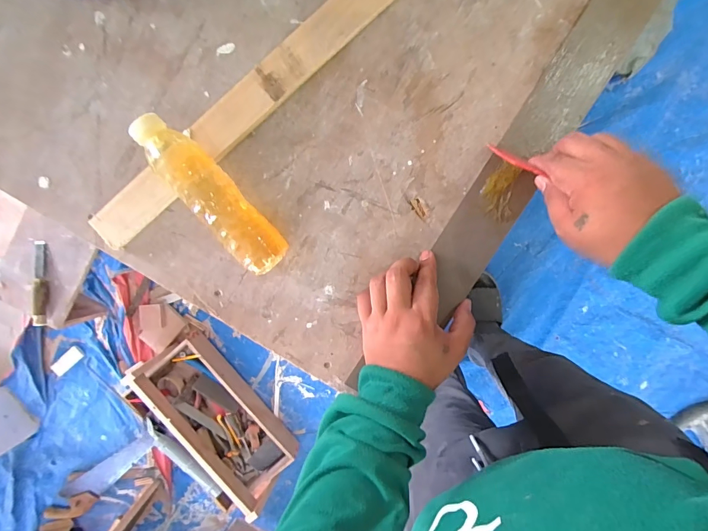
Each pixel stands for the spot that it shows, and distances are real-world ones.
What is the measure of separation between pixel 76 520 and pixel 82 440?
24.3 cm

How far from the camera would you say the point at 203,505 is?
1.235 metres

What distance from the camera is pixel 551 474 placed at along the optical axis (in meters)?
0.301

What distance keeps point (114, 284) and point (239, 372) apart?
0.448 m

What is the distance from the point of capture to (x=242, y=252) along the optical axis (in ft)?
1.246

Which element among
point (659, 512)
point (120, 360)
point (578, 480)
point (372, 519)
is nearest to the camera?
point (659, 512)

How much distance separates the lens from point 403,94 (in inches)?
16.13

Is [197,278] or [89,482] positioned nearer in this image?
[197,278]

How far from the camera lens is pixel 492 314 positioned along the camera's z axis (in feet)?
3.671

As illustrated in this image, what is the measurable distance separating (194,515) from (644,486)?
4.462ft

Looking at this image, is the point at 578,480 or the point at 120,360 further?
the point at 120,360

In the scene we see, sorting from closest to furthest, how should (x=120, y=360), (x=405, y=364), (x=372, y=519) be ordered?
1. (x=372, y=519)
2. (x=405, y=364)
3. (x=120, y=360)

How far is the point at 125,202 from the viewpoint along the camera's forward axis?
412 mm

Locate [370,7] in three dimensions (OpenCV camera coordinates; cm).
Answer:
(1.6, -26.1, 39.5)

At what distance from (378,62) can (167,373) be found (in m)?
1.091

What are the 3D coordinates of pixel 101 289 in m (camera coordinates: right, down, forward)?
(-0.761, 0.072, 1.175)

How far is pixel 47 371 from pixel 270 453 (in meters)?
0.722

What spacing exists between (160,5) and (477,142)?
1.182ft

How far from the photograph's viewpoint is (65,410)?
1218mm

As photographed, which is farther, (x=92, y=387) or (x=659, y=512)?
(x=92, y=387)

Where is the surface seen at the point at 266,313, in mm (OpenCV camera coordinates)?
(-96, 52, 427)

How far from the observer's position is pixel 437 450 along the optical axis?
0.539m

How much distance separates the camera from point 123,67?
412 mm
